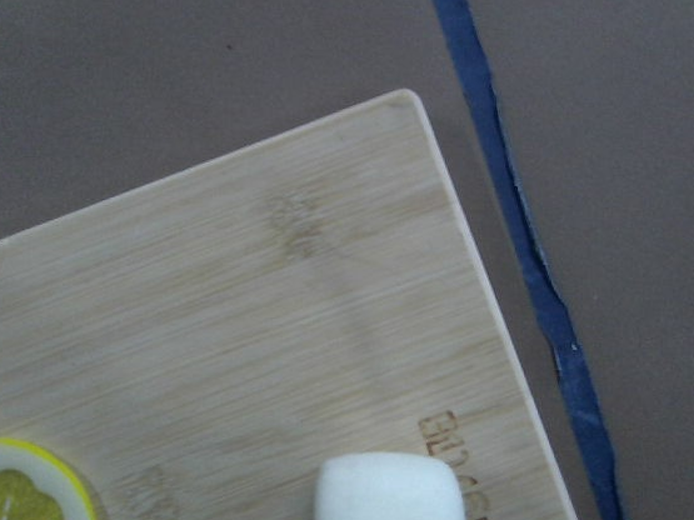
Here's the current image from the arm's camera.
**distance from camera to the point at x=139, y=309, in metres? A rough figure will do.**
0.16 m

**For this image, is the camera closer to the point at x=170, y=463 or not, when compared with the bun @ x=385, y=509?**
No

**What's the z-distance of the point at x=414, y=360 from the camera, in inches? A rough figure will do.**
6 in

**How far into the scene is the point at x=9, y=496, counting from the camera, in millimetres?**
156 mm

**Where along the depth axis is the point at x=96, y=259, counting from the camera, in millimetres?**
160 mm

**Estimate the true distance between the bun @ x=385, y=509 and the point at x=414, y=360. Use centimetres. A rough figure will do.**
4 cm

